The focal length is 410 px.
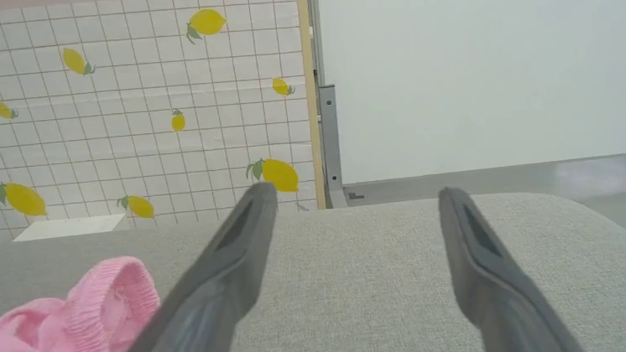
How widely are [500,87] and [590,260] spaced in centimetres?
82.7

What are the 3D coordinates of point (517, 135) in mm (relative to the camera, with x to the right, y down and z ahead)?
(579, -115, 1129)

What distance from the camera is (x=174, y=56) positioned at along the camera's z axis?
2.856 feet

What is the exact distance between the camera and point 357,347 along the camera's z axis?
28.3cm

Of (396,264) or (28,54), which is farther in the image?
(28,54)

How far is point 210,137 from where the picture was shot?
941mm

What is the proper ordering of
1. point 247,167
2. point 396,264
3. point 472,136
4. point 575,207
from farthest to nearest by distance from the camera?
point 472,136 → point 247,167 → point 575,207 → point 396,264

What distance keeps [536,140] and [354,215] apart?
91.0 centimetres

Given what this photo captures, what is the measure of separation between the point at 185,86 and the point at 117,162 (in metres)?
0.241

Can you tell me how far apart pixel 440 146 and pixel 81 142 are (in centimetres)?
88.7

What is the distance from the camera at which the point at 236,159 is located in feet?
3.161

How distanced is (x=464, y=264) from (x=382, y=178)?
3.632 ft

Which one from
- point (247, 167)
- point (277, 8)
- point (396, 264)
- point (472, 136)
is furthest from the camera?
point (472, 136)

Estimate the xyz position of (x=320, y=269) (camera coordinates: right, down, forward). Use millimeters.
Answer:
(7, 82, 369)

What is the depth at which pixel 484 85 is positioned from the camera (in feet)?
3.501

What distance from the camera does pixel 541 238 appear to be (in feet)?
1.272

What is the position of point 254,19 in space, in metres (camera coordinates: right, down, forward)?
(-0.118, -0.321, 0.844)

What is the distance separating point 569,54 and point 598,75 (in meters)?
0.116

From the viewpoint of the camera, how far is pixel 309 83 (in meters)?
0.893

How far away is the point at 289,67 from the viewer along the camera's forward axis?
0.881m

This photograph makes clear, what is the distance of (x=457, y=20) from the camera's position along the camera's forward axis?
1000mm

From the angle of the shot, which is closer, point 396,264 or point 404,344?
point 404,344
